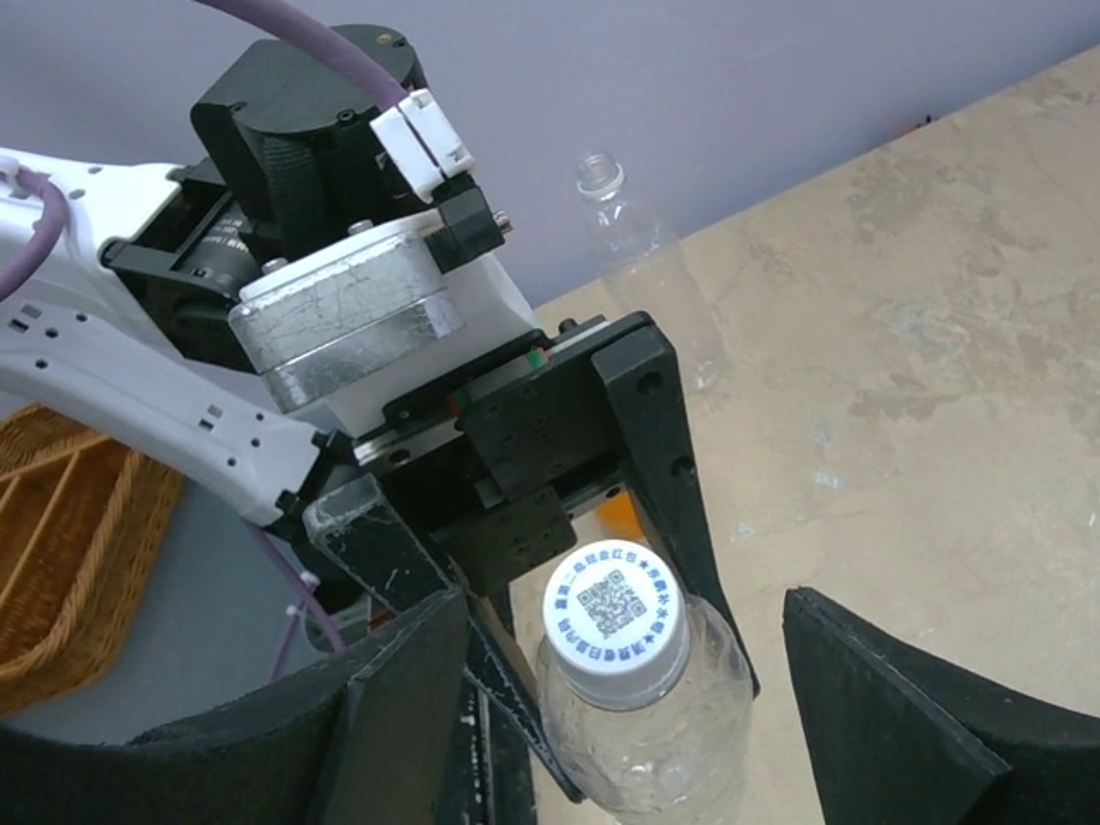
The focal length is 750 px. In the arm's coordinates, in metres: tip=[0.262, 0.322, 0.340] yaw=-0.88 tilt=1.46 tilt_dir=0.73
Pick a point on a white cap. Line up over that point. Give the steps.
White cap: at (616, 626)
Spot straight below the gripper: (644, 628)
Gap right in the image ≈ -0.006 m
Gap up in the image ≈ 0.001 m
Image right, in the arm's axes = (cos(yaw), sin(yaw)) = (cos(-0.88), sin(-0.88)) = (0.637, -0.771)
Image up, in the arm's axes = (-sin(yaw), cos(yaw)) = (0.771, 0.637)
Move = gap right · image right + gap up · image up = -0.006 · (0.637, -0.771) + 0.001 · (0.771, 0.637) = (-0.003, 0.005) m
Goal = tip + move = (0.262, 0.322) + (-0.003, 0.005) = (0.259, 0.327) m
Length of the move = √((-0.003)² + 0.005²) = 0.006 m
Lined up before moving (within 0.02 m)? 0.006 < 0.02, so yes
